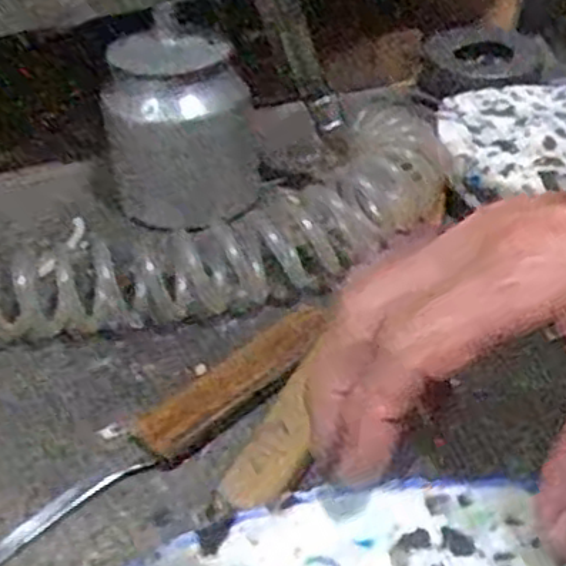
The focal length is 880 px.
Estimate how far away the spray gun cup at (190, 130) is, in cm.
62.1
